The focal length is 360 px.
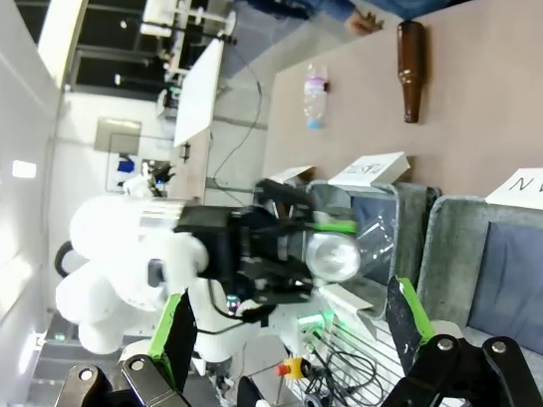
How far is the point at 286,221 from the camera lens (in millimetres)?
365

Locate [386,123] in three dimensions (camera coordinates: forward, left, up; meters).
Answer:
(0.697, -0.231, 0.162)

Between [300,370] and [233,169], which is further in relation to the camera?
[233,169]

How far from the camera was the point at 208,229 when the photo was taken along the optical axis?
0.369 metres

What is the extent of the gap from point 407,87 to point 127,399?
63.5cm

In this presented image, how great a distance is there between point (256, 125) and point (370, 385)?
2.793m

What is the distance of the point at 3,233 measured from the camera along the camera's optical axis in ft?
9.994

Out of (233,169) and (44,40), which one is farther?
(44,40)

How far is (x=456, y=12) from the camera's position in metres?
0.521

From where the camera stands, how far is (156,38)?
549.6 centimetres

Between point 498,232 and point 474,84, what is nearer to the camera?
point 498,232

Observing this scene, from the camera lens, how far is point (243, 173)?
10.482 ft

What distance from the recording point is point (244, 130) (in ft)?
10.567

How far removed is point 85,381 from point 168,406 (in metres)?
0.030

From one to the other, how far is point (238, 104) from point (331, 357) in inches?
121.43

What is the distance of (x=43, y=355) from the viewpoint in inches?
152.73

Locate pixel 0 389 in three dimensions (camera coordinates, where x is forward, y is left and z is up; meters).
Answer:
(2.436, 2.621, -1.776)

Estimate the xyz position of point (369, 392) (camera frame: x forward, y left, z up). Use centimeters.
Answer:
(84.4, -25.7, -49.9)

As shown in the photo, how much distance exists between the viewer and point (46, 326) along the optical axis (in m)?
4.689

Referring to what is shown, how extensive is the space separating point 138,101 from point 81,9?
6.422 feet

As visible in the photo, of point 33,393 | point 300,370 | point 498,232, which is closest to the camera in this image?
point 498,232

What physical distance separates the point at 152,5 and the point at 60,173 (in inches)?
120.57

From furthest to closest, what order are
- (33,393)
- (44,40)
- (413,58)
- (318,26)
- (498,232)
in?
(44,40)
(33,393)
(318,26)
(413,58)
(498,232)
